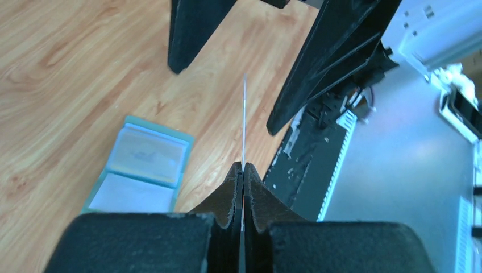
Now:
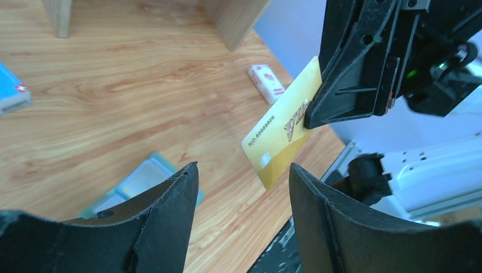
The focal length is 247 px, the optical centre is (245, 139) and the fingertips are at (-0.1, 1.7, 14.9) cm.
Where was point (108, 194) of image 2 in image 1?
[101, 176]
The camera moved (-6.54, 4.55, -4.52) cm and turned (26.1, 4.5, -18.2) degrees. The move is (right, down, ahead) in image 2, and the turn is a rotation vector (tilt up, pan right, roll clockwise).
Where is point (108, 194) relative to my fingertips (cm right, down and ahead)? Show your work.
Match in image 1: (101, 176)
Lens distortion: small
Corrected for the turn = (101, 176) rotated by (-26.1, -4.5, 18.2) degrees = (24, 247)
Disparity in x = 24 - 108 = -84 px
Pixels from centre = 24 - 245 = -221 px
Depth = (focal length × move right - pixels from centre × move ahead) / disparity = (247 × (-6.54) - (-221) × (-4.52)) / (-84) = (-1615.38 - 998.92) / (-84) = -2614.3 / (-84) = 31.1 cm
Right of the camera ≈ -17.4 cm
Down from the camera ≈ 7.1 cm
From the fingertips = (right, down, depth) - fingertips = (-17.4, 7.1, 31.1) - (-0.1, 1.7, 14.9) = (-17.3, 5.4, 16.2) cm
Between the fingers? no
